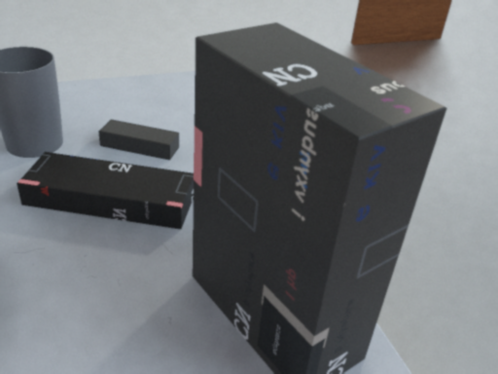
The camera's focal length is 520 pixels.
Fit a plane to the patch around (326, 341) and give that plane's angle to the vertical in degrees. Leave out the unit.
0
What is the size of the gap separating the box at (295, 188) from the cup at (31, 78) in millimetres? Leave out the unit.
215
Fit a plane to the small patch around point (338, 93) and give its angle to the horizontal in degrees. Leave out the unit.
0
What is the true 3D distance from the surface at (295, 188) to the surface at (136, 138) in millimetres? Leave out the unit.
298
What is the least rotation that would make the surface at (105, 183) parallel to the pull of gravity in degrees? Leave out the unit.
90
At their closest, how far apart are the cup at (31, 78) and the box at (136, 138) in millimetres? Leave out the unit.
37
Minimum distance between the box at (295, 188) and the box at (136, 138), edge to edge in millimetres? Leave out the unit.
147
